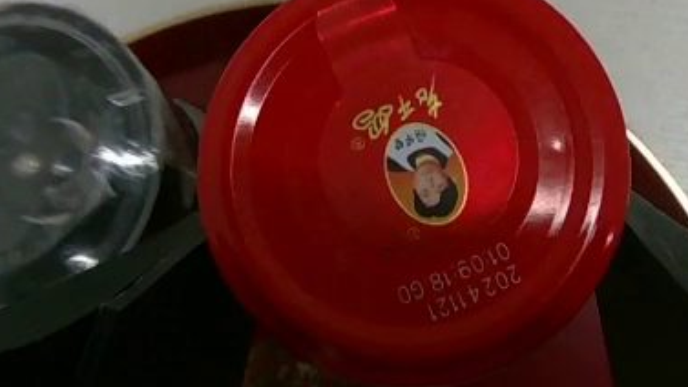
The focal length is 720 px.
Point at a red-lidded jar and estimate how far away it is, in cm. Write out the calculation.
Position in the image: (415, 170)
Endpoints: (199, 174), (628, 174)
Apparent size = 628 − 199 = 429 px
True size ≈ 6.2 cm
Distance from the camera = focal length × true size / apparent size = 720 × 6.2 / 429 = 10.4 cm
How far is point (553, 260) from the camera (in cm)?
10.0
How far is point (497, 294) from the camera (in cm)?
9.9
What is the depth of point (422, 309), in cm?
9.9
